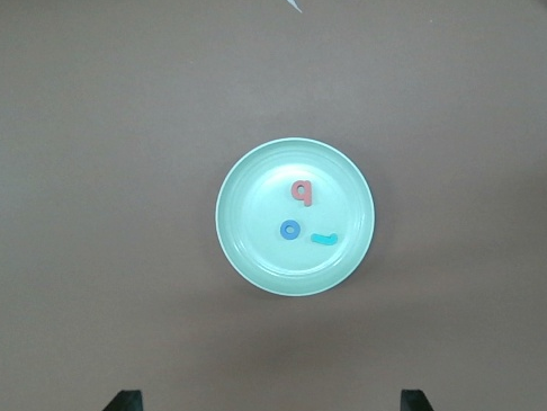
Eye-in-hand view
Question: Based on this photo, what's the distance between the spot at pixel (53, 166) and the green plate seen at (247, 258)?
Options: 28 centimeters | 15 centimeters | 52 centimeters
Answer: 28 centimeters

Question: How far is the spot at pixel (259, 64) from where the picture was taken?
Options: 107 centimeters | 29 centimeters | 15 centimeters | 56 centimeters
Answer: 56 centimeters

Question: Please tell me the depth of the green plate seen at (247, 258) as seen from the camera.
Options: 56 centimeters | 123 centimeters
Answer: 56 centimeters

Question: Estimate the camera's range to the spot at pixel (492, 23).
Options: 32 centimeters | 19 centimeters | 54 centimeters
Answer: 54 centimeters

